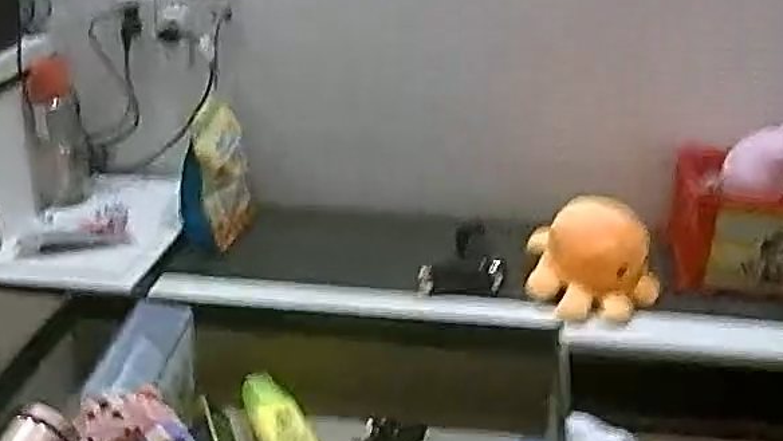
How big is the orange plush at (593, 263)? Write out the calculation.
True size ≈ 15.7 cm
Edges: (593, 196), (593, 308)
Size in the image = 308 − 196 = 112 px
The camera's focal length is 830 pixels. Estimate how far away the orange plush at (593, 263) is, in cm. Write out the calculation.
Depth = focal length × true size / size in the image = 830 × 15.7 / 112 = 116.3 cm
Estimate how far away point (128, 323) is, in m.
0.413
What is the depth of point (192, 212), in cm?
129.9
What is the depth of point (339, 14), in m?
1.294
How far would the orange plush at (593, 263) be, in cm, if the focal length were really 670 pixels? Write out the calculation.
Depth = focal length × true size / size in the image = 670 × 15.7 / 112 = 93.9 cm
